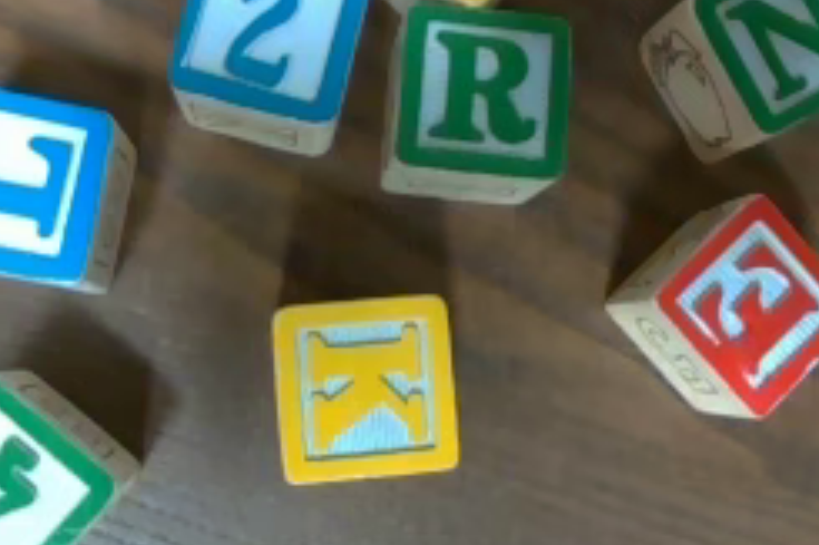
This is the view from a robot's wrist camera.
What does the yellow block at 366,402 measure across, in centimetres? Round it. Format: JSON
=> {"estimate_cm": 3}
